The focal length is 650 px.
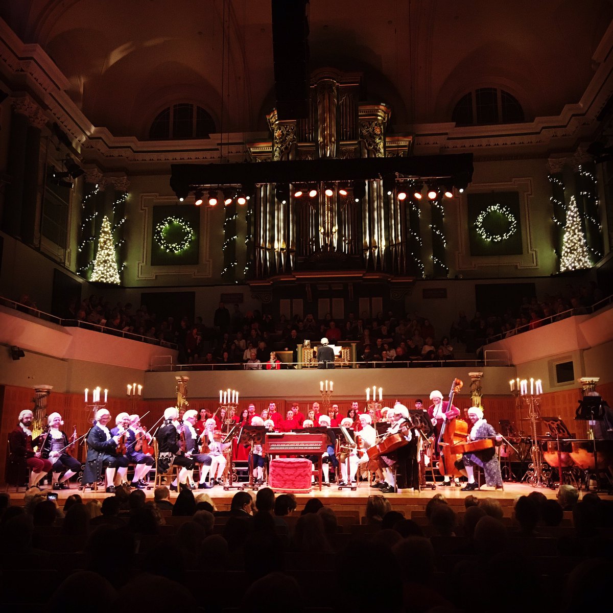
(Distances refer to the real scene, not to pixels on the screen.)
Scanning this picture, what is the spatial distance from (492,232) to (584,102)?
4.87 meters

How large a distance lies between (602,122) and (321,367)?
445 inches

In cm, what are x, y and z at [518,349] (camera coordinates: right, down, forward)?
(576, 116, 1759)

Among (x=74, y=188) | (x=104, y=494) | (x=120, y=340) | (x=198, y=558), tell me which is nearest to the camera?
(x=198, y=558)

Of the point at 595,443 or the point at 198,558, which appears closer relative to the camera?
the point at 198,558

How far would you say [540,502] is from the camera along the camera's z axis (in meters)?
5.25

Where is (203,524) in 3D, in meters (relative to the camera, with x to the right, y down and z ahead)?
(-0.75, 1.59, 4.71)

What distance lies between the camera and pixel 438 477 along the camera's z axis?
44.7ft

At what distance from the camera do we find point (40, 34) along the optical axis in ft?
57.6

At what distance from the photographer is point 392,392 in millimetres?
17875

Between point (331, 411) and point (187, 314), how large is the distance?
900 cm

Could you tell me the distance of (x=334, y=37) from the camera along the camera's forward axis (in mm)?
21969

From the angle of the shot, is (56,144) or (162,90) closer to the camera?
(56,144)

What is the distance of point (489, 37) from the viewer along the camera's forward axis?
21.4 meters

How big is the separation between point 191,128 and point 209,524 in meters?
21.0

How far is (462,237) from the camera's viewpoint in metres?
22.2

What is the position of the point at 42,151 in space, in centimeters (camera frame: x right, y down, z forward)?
(-763, -448, 1869)

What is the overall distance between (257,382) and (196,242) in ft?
23.2

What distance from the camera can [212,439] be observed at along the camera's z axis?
12.3 meters

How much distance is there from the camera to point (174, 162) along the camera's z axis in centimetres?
2309

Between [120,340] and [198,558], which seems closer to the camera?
[198,558]

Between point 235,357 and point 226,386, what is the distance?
3.43ft

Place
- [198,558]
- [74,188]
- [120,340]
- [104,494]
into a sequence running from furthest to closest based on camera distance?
[74,188] → [120,340] → [104,494] → [198,558]
